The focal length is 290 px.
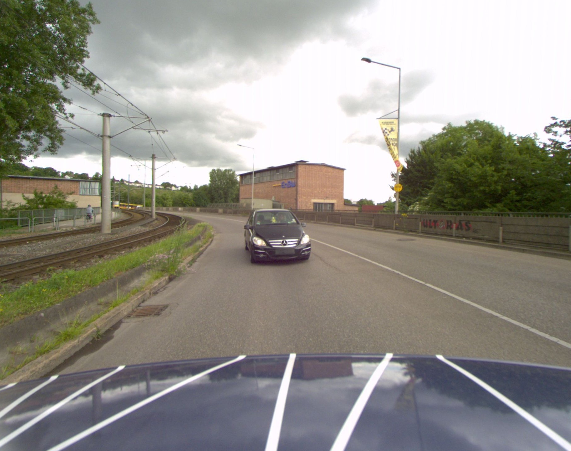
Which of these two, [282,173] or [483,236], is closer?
[483,236]

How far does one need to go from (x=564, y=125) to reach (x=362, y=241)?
33.0ft

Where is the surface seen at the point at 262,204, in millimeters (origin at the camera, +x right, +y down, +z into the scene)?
(-3572, -3639, 47611)

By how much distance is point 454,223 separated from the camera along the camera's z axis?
1169cm

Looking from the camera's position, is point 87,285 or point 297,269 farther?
point 297,269

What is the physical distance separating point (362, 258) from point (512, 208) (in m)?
12.8

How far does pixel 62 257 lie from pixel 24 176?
151 ft

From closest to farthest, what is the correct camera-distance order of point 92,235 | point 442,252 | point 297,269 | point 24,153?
point 297,269 < point 442,252 < point 92,235 < point 24,153

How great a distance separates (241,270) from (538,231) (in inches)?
351

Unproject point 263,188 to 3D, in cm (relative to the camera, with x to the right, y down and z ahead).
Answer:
(-411, -745, 5703)

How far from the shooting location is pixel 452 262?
26.3 ft

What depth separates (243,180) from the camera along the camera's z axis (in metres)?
65.2

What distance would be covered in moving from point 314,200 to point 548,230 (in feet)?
136

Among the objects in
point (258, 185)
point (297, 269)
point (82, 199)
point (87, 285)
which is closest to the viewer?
point (87, 285)

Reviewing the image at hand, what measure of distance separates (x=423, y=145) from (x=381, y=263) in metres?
23.2

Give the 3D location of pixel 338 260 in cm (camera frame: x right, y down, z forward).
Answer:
(168, 108, 897)

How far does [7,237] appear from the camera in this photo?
1489 cm

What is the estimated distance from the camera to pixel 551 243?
26.3 ft

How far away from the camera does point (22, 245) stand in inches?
478

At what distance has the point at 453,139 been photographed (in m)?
30.3

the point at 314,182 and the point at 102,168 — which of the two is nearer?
the point at 102,168

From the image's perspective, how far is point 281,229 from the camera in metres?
8.79

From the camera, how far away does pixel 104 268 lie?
723cm
